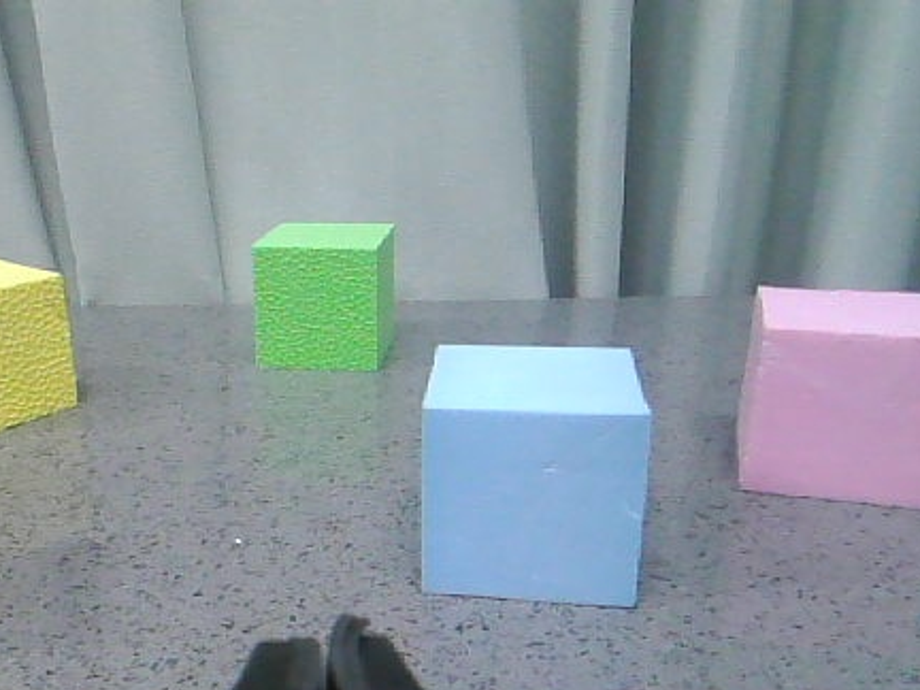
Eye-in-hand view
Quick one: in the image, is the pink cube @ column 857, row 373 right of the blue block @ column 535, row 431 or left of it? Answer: Right.
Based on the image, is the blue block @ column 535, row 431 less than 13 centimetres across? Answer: Yep.
